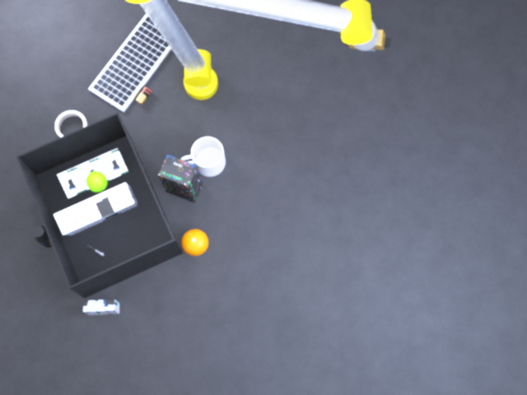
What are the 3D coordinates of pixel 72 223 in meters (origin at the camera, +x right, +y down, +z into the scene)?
(-0.510, 0.069, 2.170)

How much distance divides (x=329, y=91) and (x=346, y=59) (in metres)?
0.116

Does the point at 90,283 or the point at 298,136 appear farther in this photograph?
the point at 298,136

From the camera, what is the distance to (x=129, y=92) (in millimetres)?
2419

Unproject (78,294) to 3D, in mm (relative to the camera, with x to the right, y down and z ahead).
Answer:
(-502, 263, 2203)

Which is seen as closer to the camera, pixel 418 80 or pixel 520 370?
pixel 520 370

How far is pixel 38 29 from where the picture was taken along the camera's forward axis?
8.205 ft

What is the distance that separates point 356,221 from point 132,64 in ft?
2.700

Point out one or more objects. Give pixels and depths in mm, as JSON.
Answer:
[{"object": "keyboard", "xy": [132, 65], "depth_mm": 2443}]

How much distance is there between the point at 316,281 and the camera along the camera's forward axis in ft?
7.456

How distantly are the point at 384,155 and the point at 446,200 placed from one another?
0.220m

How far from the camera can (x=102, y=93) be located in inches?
95.42

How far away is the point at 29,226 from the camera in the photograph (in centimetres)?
233.2

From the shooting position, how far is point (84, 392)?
86.75 inches

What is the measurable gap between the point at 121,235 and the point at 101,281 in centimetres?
17.8

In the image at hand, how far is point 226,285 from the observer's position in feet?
7.460

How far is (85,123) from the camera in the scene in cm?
238.9
